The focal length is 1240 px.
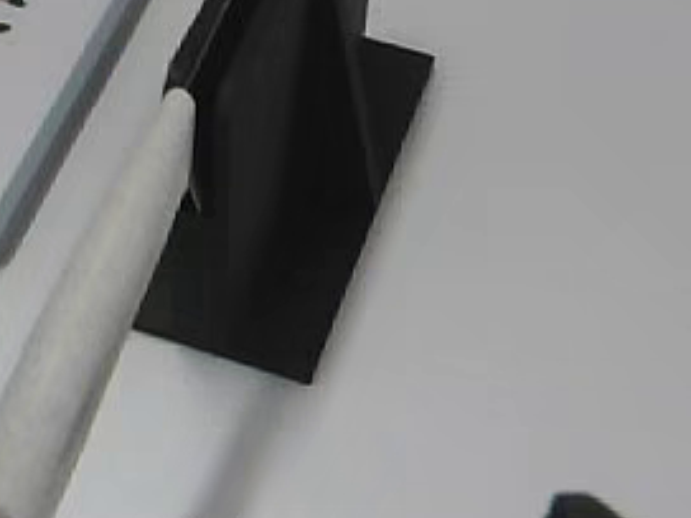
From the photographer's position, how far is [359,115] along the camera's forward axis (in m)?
0.411

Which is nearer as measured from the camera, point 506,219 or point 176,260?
point 176,260

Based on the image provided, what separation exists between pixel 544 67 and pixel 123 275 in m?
0.265

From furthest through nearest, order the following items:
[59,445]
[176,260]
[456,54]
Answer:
[456,54] → [176,260] → [59,445]

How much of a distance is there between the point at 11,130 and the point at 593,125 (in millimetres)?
214

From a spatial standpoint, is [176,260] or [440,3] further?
[440,3]

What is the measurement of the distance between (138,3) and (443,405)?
0.206 meters

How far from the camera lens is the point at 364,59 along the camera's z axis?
483 mm

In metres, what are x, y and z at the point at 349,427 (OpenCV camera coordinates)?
(0.001, 0.054, 0.396)

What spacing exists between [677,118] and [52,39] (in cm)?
23.7

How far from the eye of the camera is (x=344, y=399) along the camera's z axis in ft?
1.317

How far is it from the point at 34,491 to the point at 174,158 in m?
0.092

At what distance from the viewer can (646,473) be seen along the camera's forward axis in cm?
39.5

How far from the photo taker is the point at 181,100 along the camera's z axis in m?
0.301

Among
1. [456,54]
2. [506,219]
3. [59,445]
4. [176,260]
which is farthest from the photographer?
[456,54]

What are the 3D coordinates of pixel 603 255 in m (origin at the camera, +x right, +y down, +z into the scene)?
(0.089, -0.001, 0.444)

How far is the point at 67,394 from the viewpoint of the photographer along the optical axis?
0.836ft

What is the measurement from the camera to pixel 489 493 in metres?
0.387

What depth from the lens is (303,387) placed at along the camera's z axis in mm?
403

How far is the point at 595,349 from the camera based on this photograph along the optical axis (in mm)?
421

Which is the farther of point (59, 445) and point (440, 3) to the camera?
point (440, 3)

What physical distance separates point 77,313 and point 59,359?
0.011m

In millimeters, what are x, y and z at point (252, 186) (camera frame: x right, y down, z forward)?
(-27, -21, 365)
